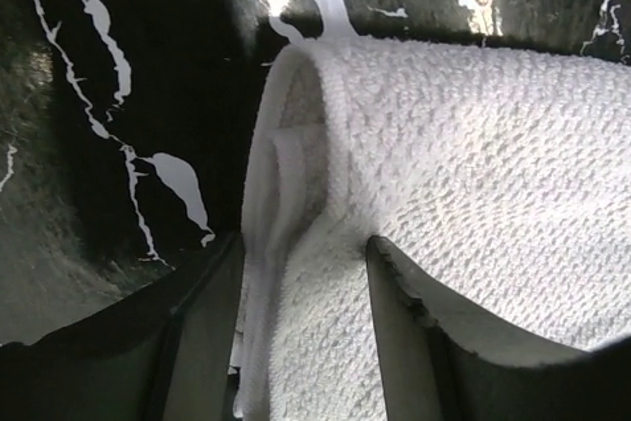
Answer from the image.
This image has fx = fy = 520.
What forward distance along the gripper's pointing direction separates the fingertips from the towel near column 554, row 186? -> 0.018 meters
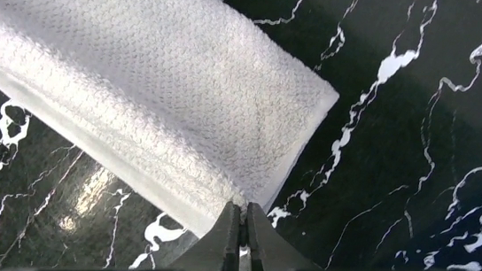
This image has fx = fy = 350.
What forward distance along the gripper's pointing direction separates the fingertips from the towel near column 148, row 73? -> 0.079 meters
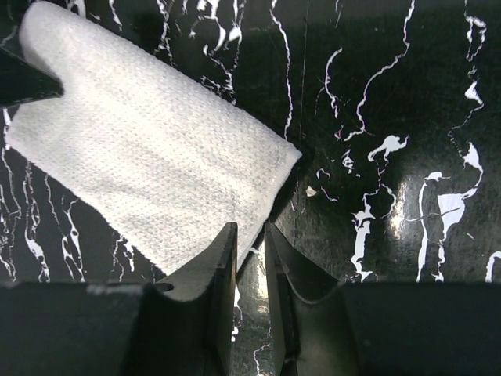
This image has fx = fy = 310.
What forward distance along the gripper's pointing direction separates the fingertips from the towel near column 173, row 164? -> 0.074 meters
